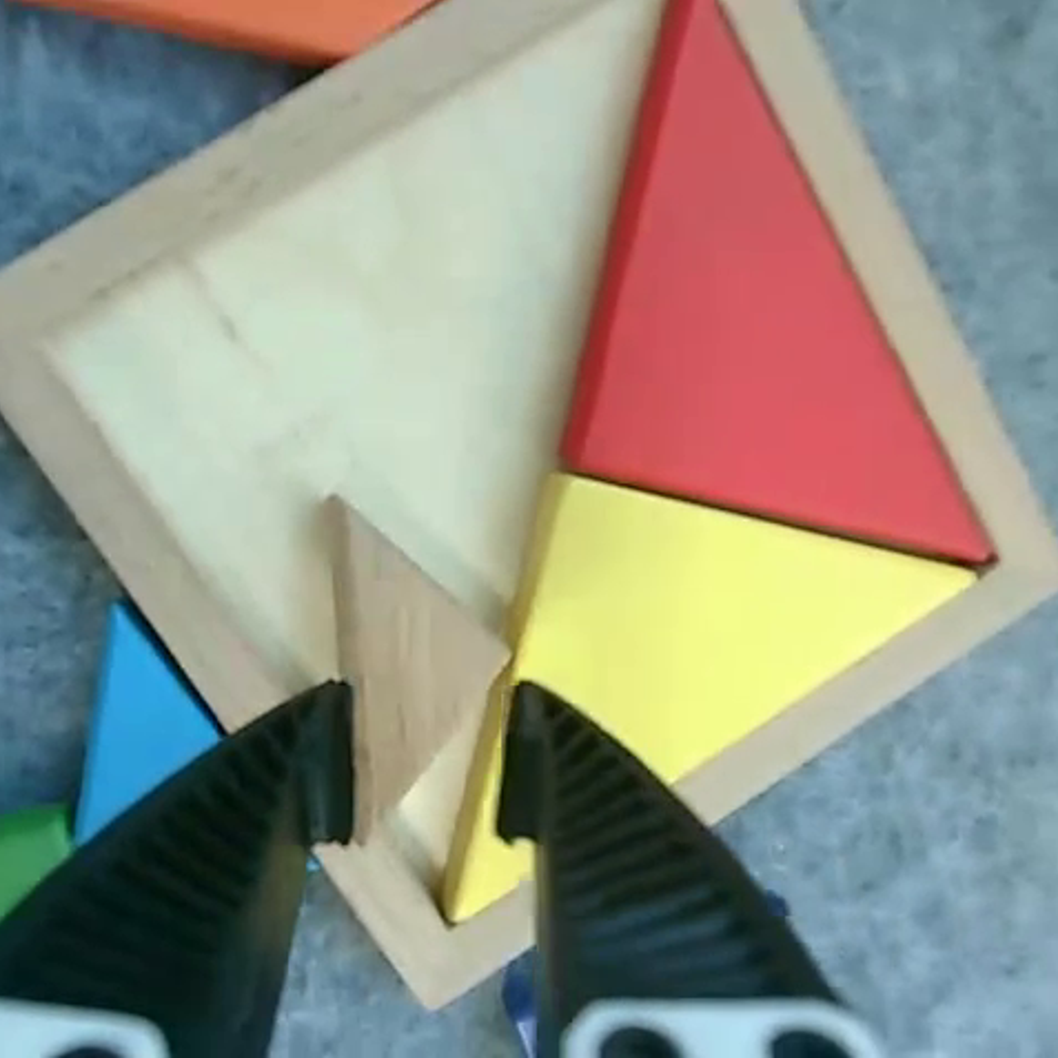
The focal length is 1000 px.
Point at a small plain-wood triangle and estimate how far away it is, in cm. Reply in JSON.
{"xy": [407, 655], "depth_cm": 13.9}
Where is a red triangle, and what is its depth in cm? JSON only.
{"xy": [753, 327], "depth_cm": 14.5}
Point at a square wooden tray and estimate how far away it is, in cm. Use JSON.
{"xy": [109, 471], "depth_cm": 13.3}
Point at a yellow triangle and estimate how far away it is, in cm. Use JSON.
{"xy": [728, 624], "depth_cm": 15.2}
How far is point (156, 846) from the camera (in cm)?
9.5
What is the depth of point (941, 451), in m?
0.153
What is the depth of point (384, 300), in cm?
13.9
